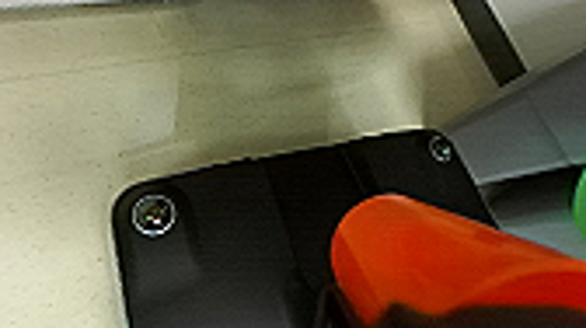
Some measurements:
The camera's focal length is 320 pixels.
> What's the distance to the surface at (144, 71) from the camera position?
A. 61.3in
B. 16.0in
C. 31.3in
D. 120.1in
C. 31.3in
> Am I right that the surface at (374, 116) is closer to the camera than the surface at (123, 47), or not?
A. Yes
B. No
B. No
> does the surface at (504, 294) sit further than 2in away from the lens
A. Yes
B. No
A. Yes
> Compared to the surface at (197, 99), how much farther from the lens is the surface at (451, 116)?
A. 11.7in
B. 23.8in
A. 11.7in
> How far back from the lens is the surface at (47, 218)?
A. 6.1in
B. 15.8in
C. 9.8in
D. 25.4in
D. 25.4in
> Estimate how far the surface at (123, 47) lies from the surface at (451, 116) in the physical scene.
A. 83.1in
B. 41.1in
B. 41.1in
